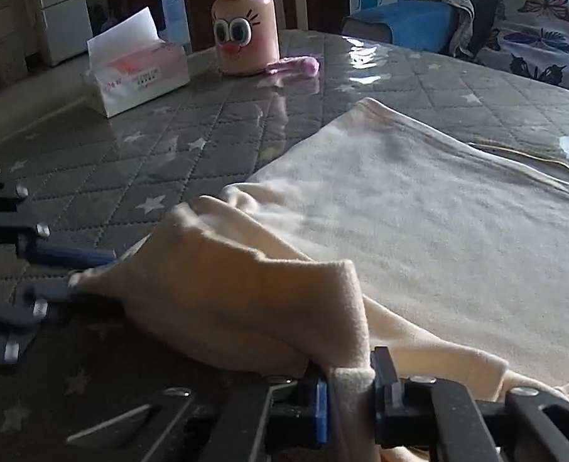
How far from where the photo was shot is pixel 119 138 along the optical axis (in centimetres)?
47.9

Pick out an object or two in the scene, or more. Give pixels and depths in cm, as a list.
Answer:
- cloth (449,238): 28.2 cm
- pink bottle (243,16): 53.8 cm

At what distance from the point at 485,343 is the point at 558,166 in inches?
8.31

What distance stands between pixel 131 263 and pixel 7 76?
492.0cm

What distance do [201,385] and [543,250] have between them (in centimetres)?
21.7

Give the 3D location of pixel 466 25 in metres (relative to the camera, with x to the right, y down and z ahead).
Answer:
(0.662, -0.788, 1.541)

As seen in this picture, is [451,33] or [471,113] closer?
[471,113]

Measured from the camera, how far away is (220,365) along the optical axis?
0.191 meters

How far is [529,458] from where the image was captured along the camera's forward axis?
0.064m

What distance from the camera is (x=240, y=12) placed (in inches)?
21.13

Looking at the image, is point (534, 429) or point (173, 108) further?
point (173, 108)

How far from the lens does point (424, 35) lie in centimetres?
148.5

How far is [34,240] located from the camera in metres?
0.228

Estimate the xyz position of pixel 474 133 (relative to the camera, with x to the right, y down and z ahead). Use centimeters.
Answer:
(17.2, -9.2, 39.7)

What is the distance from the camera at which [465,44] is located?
1.569m

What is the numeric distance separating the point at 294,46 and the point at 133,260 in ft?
1.876

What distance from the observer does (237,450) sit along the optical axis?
0.232ft

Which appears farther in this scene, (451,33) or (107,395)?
(451,33)
